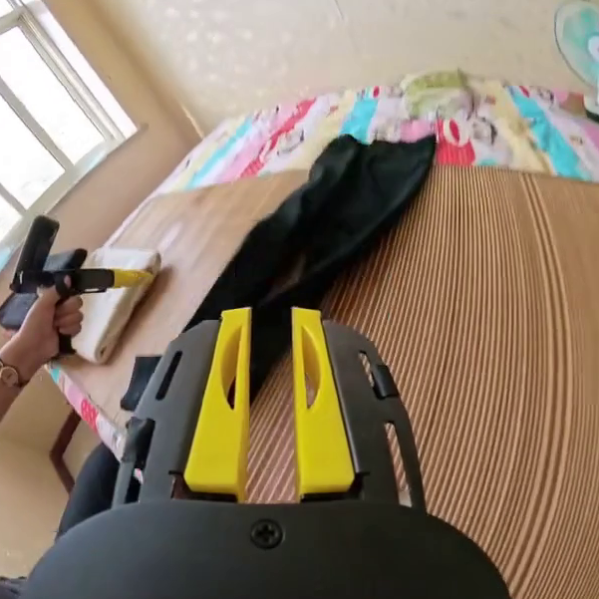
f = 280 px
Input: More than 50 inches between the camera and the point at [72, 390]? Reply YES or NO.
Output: NO
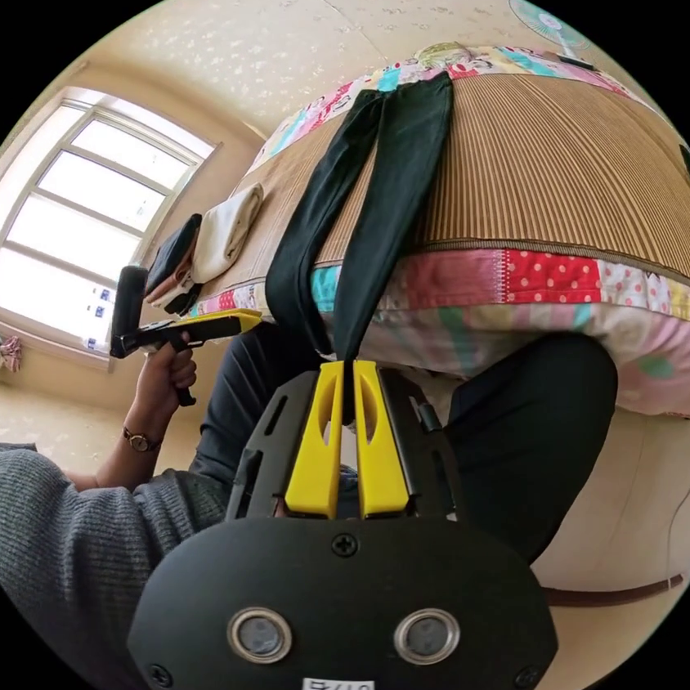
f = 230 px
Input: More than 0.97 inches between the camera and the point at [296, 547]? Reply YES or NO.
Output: YES
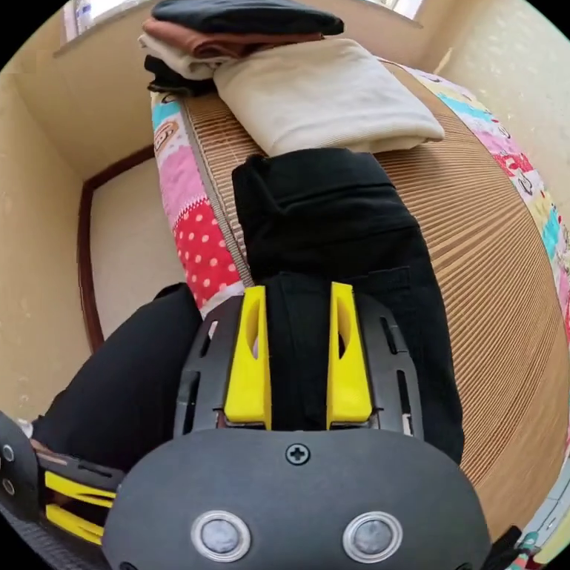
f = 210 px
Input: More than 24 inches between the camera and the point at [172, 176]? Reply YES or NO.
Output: NO
